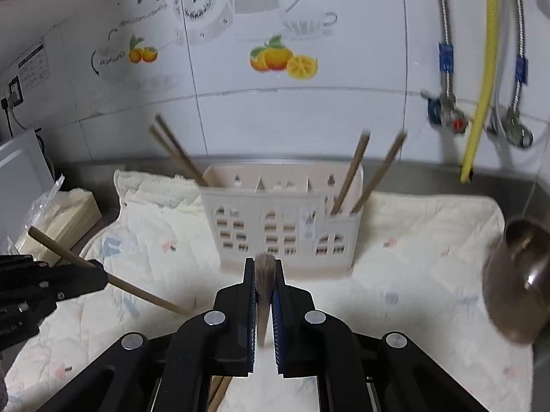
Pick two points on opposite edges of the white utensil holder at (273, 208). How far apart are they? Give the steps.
True size ~ 18.6 cm
Edge pixels: (208, 220), (360, 219)
Size in the image = sqrt((360 - 208)**2 + (220 - 219)**2) = 152 px
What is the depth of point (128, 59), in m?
0.390
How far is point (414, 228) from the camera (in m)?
0.379
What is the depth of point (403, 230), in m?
0.384
